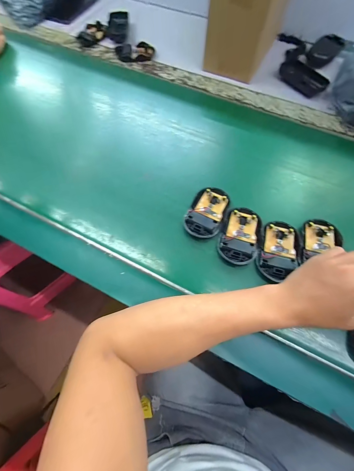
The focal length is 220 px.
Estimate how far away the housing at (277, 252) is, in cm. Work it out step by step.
Endpoints: (277, 221), (277, 283)
Real span ≈ 9.2 cm
Span in the image = 283 - 221 = 62 px
Depth = focal length * real span / span in the image = 220 * 9.2 / 62 = 32.6 cm
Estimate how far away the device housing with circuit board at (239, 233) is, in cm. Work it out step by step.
Endpoints: (239, 208), (239, 266)
Real span ≈ 9.0 cm
Span in the image = 266 - 208 = 58 px
Depth = focal length * real span / span in the image = 220 * 9.0 / 58 = 34.1 cm
